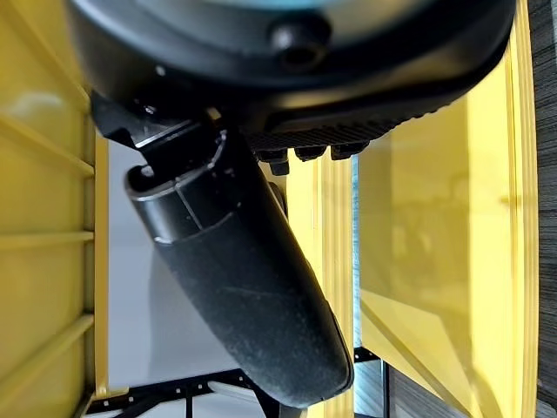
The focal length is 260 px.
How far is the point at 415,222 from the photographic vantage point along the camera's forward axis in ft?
2.213

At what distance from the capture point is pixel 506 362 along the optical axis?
476 mm

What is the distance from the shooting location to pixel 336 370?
0.315 feet

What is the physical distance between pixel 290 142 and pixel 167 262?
5.2 cm

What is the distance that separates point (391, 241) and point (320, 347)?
0.739m

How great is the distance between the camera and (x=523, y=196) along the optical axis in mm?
456

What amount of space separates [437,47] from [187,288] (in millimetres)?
80

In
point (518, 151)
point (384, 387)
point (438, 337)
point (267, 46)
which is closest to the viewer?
point (267, 46)

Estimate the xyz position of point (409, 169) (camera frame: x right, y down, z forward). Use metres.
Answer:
(0.352, -0.120, 0.689)

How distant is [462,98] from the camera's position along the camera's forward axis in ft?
1.817

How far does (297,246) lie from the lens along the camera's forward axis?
0.279 ft

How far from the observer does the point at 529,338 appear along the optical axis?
45.3 centimetres

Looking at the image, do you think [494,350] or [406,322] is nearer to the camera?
[494,350]

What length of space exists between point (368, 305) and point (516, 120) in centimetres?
62.4

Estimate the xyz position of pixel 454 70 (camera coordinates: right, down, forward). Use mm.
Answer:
(38, -31, 56)

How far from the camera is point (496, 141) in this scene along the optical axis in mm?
491

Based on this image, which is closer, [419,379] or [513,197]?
[513,197]

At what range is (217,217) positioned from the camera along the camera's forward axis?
65 mm

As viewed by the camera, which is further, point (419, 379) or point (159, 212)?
point (419, 379)

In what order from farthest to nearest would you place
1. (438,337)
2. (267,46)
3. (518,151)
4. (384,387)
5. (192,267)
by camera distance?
1. (384,387)
2. (438,337)
3. (518,151)
4. (192,267)
5. (267,46)

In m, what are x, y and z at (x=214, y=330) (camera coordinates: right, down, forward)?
(-0.019, 0.036, 0.081)

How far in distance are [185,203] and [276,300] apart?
40mm

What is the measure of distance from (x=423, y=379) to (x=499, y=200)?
0.478 m
